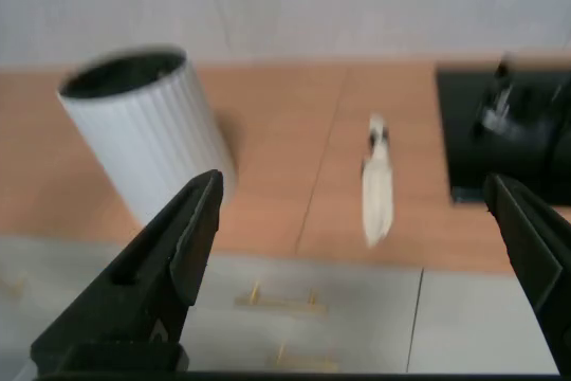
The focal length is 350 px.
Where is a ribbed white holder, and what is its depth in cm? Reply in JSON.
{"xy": [146, 133], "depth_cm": 38.7}
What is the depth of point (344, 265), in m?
0.477
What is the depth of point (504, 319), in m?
0.547
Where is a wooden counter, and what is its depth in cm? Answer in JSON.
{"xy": [278, 116], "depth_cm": 67.5}
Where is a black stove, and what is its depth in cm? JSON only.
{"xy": [566, 138], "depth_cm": 54.5}
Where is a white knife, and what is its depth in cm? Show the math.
Position in the image: (378, 182)
Endpoints: (362, 180), (392, 180)
Span in pixels = 392 - 362 = 30 px
Actual span: about 4.6 cm
Depth = focal length * actual span / span in pixels = 350 * 4.6 / 30 = 53.7 cm
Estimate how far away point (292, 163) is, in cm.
57.1
